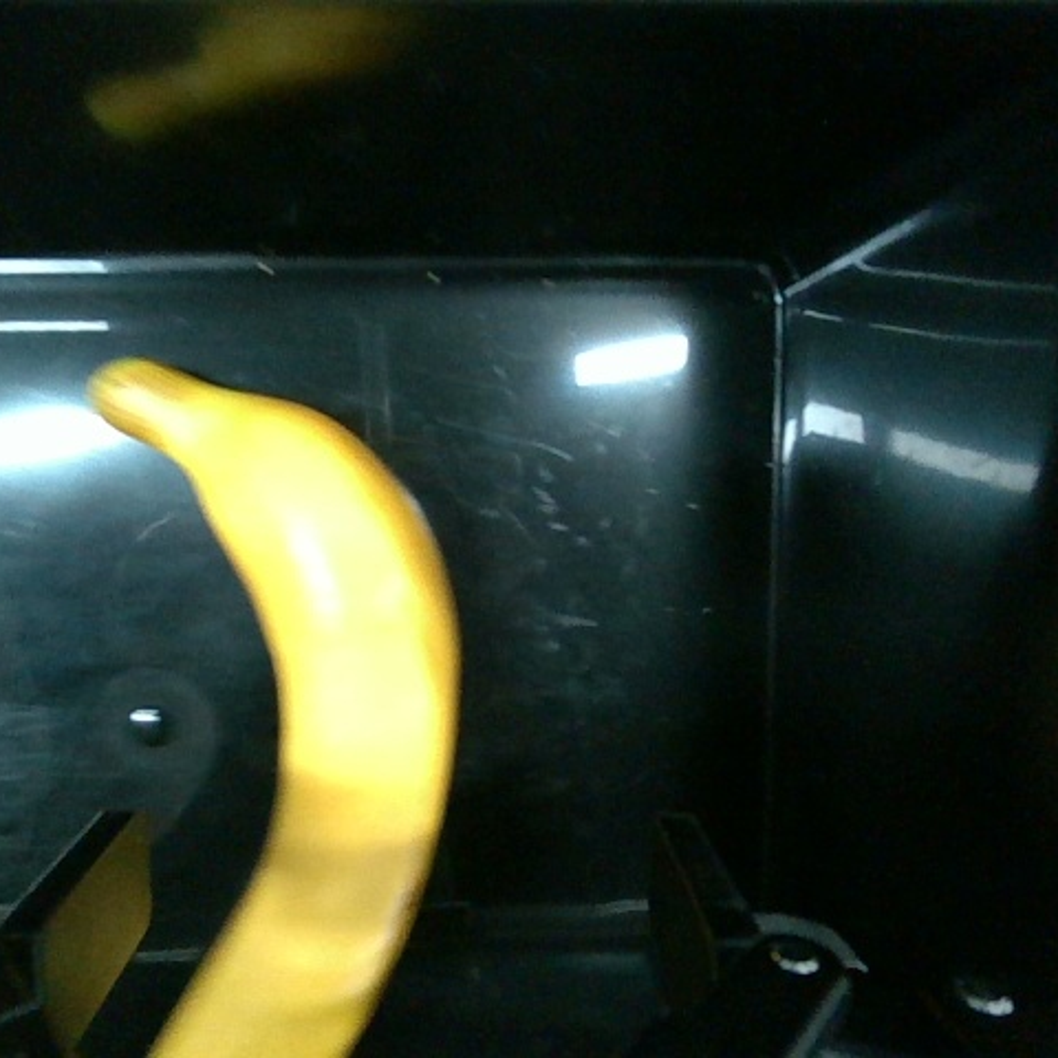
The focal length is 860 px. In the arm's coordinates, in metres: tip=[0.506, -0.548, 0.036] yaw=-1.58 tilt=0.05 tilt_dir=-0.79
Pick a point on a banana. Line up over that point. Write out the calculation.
Banana: at (349, 640)
Spot straight below the gripper: (398, 861)
Offset right in the picture ≈ -0.008 m
Offset up in the picture ≈ 0.043 m
Picture right, in the arm's axes = (cos(yaw), sin(yaw)) = (cos(-1.58), sin(-1.58)) = (-0.009, -1.000)
Picture up, in the arm's axes = (-sin(yaw), cos(yaw)) = (1.000, -0.009)
Move = offset right × picture right + offset up × picture up = -0.008 × (-0.009, -1.000) + 0.043 × (1.000, -0.009) = (0.043, 0.008) m
Goal = tip + move = (0.506, -0.548) + (0.043, 0.008) = (0.549, -0.540) m
Distance to move = √(0.043² + 0.008²) = 0.044 m
Lined up before the move (within 0.02 m)? 0.044 ≥ 0.02, so no
